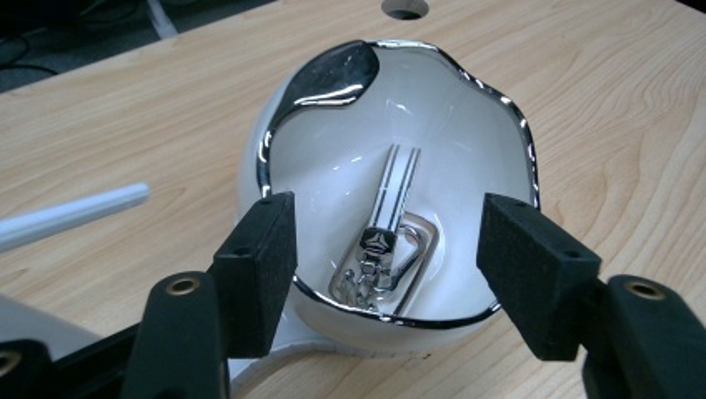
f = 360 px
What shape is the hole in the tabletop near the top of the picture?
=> Round
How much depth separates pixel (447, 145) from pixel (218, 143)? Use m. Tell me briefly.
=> The camera's distance to pixel (218, 143) is greater than its distance to pixel (447, 145) by 0.073 metres.
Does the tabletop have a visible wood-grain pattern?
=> Yes, the tabletop shows a wood-grain pattern.
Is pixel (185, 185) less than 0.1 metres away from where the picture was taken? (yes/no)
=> No.
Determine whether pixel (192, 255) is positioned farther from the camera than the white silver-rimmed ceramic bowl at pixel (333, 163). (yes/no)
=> Yes.
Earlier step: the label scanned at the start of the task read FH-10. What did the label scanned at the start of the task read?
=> It read FH-10.
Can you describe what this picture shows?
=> Two black gripper fingers are positioned around a white bowl with a shiny silver rim, which holds a metallic keychain-like item and sits on a light wooden table.
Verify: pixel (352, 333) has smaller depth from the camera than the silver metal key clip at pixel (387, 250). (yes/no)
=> Yes.
